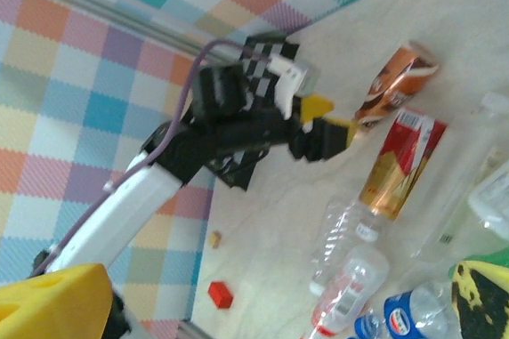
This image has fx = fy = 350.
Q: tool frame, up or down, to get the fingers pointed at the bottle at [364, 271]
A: Down
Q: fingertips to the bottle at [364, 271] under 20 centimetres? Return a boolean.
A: False
